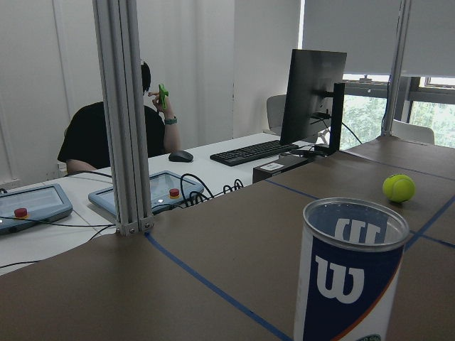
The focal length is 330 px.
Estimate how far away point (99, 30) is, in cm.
50.3
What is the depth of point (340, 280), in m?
0.231
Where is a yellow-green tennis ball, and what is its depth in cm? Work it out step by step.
Pixel: (399, 186)
Edge pixels: (398, 174), (398, 202)
Apparent span = 202 − 174 = 28 px
Actual span ≈ 6.4 cm
Depth = focal length × actual span / apparent span = 330 × 6.4 / 28 = 75.4 cm
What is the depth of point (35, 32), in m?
2.065
